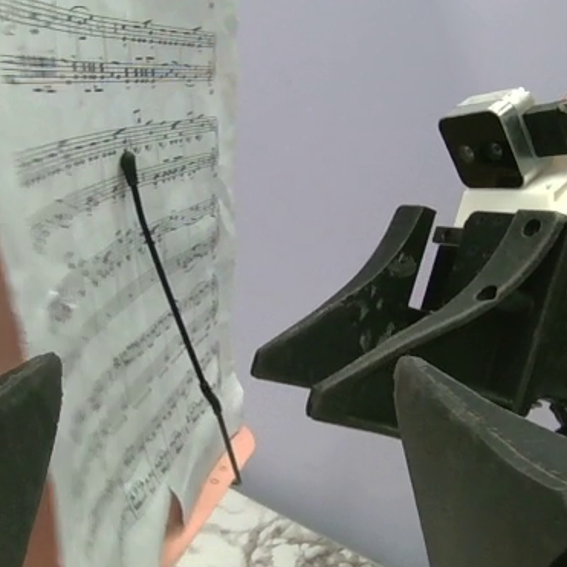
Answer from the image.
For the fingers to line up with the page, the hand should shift 2.0in left.
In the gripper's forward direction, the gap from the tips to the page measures 5.0in.
